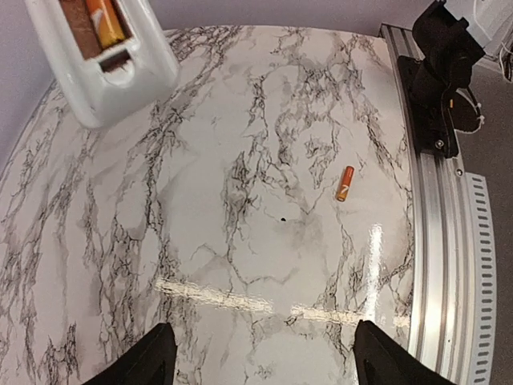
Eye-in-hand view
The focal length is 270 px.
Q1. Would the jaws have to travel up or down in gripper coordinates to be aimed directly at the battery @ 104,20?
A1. Up

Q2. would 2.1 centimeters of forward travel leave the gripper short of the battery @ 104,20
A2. Yes

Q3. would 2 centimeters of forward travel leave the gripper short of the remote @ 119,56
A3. Yes

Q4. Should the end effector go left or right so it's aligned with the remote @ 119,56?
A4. Left

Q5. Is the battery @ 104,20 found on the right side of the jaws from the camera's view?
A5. No

